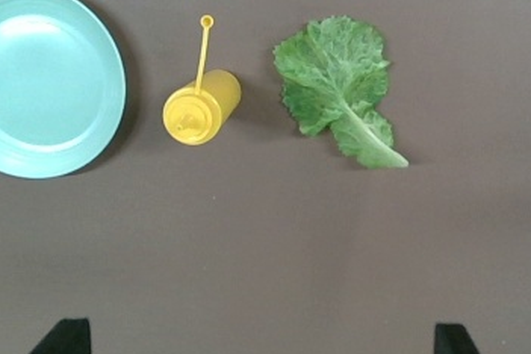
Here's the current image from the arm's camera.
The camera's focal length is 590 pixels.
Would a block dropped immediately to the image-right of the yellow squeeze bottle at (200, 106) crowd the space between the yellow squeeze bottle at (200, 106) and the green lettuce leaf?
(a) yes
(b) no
(a) yes
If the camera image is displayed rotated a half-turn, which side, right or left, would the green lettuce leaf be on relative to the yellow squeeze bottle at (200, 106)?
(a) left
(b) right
(a) left
